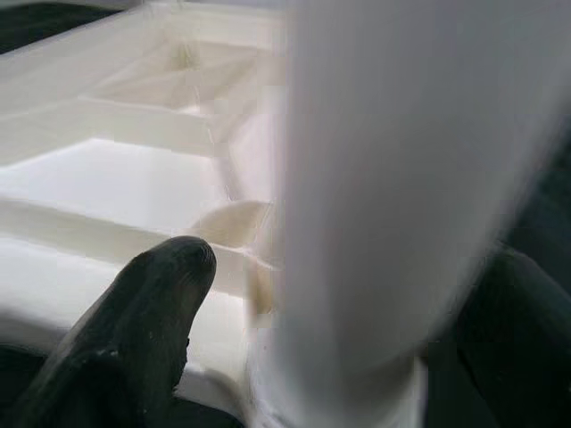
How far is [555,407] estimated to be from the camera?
61 mm

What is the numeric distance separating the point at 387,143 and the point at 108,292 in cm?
5.5

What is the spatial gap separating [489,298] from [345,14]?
59 mm

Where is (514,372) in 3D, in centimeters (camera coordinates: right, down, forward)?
(4.3, 3.0, 6.6)

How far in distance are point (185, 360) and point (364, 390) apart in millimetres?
39

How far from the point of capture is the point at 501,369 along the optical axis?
6.9 centimetres

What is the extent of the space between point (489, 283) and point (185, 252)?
6.5 centimetres

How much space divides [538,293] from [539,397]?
1.8 cm

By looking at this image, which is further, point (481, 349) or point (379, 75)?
point (481, 349)

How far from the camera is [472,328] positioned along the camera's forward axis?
0.075 m

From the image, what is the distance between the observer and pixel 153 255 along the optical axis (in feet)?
0.253

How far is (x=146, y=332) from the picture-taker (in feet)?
0.202

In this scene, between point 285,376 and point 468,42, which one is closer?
point 468,42

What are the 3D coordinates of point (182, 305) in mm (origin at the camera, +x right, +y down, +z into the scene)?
(-21, 20, 75)

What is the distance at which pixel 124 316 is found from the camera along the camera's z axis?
60 millimetres

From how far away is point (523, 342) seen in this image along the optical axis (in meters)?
0.065

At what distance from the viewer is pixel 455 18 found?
4.3 centimetres

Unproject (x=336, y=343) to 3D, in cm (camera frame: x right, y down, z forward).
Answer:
(1.0, 2.5, 6.6)

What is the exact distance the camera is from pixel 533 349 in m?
0.063

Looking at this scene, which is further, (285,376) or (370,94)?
(285,376)
